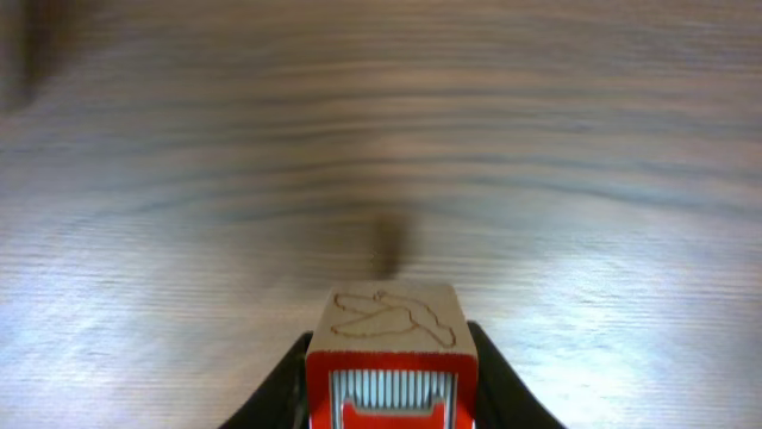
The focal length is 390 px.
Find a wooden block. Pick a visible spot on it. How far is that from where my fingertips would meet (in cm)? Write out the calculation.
Where the fingertips would meet: at (377, 352), depth ≈ 9.5 cm
Wooden block: at (393, 359), depth ≈ 6.7 cm
Forward = object depth - fingertip depth = 6.7 - 9.5 = -2.8 cm
Right of the fingertips ≈ 0.3 cm
Down from the fingertips ≈ -0.9 cm
Total distance = √(forward² + right² + down²) = √((-2.8)² + 0.3² + (-0.9)²) = 3.0 cm
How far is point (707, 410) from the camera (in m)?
0.139
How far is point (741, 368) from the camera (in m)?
0.133
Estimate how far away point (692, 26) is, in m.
0.094
